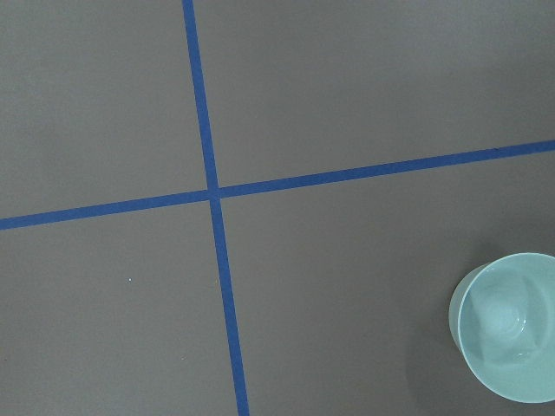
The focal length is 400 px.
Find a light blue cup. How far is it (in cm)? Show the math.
Pixel: (501, 308)
Edges: (502, 258), (502, 395)
Span in the image = 395 − 258 = 137 px
Actual span ≈ 11.8 cm
Depth = focal length × actual span ÷ span in the image = 400 × 11.8 ÷ 137 = 34.5 cm
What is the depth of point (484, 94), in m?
0.387
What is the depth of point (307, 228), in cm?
37.9
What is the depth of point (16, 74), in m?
0.385
